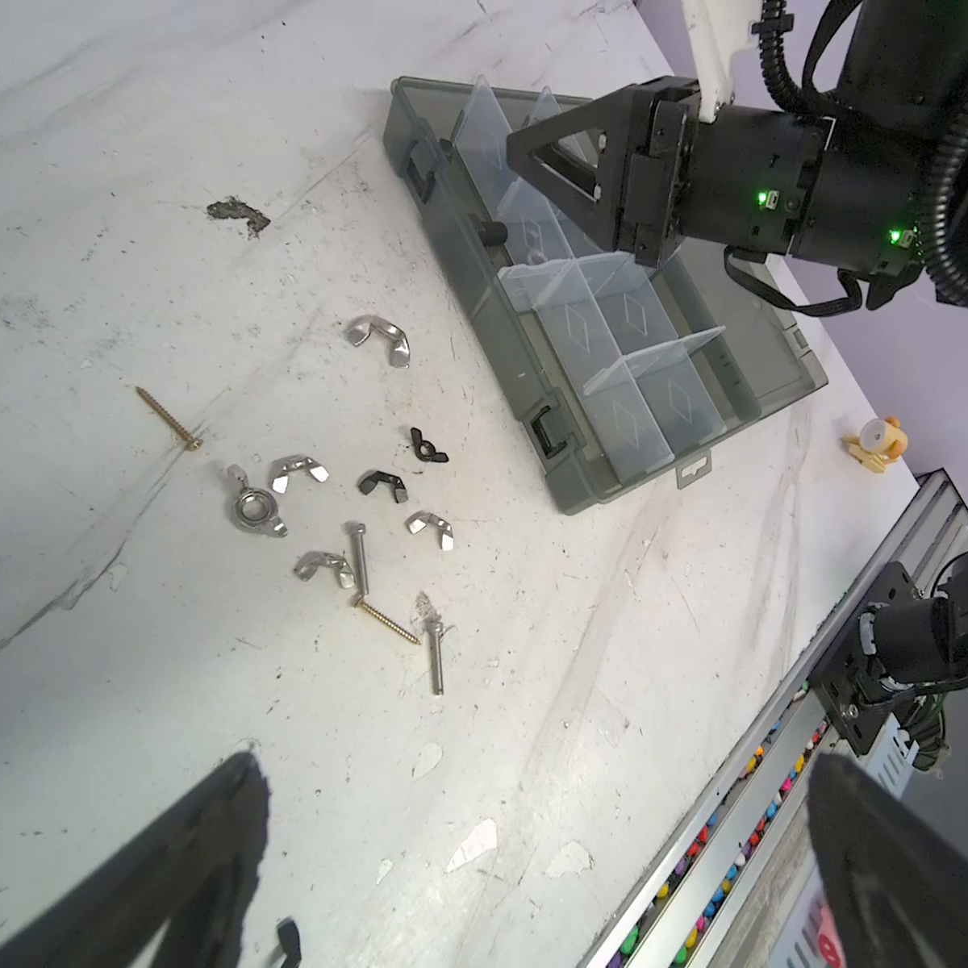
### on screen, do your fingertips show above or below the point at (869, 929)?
above

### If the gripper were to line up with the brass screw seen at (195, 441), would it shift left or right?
left

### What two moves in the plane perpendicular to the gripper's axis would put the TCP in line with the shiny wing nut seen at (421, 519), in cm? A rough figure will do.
left by 7 centimeters, down by 7 centimeters

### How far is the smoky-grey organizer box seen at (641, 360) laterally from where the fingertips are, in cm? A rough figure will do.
right by 7 centimeters

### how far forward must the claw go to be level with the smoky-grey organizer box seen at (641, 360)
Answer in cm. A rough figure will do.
32 centimeters

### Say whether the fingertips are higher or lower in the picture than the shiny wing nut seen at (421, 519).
lower

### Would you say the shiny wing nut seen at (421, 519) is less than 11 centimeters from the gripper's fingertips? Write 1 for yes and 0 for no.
0

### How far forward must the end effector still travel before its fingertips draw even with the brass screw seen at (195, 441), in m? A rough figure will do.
0.19 meters

